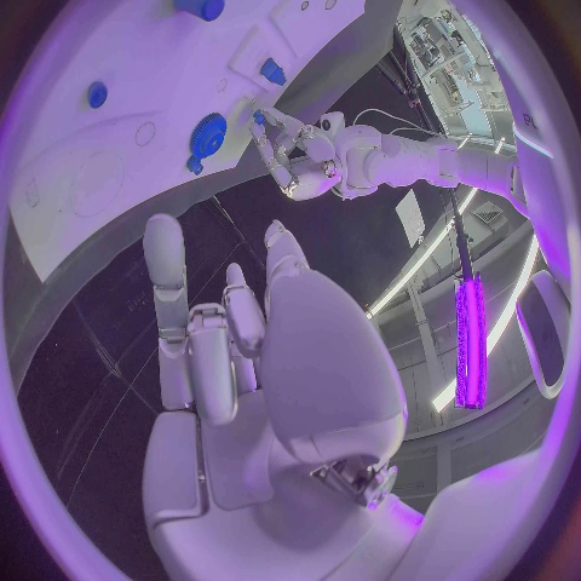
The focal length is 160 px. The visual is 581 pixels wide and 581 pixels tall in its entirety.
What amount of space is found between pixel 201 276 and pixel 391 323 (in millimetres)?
3303

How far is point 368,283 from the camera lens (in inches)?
43.93

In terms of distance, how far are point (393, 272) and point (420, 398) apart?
1994mm

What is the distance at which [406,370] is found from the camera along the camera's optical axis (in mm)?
2231

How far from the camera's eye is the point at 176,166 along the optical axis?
0.181m

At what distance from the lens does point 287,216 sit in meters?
0.960

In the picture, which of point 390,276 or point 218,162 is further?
point 390,276

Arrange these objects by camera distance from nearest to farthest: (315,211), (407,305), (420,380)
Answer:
(315,211) → (420,380) → (407,305)

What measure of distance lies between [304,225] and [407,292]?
2862 millimetres

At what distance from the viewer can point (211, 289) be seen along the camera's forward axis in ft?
2.632

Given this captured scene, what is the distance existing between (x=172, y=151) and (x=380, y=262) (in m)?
1.237

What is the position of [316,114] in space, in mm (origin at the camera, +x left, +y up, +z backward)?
(-120, 532, -475)

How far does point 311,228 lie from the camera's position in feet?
3.199

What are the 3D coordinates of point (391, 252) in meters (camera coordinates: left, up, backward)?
(-0.785, 0.225, -1.041)

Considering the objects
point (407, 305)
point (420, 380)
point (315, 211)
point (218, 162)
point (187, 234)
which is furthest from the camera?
point (407, 305)

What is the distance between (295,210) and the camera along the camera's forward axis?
0.946 meters

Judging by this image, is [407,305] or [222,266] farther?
[407,305]

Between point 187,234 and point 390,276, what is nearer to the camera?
point 187,234

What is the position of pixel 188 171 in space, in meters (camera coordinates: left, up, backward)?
(0.156, 0.155, -0.213)

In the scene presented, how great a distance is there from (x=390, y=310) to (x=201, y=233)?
325.1 centimetres

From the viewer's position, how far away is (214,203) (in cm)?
89.7

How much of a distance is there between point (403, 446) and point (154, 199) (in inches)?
89.36

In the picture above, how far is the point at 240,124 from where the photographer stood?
0.748 ft
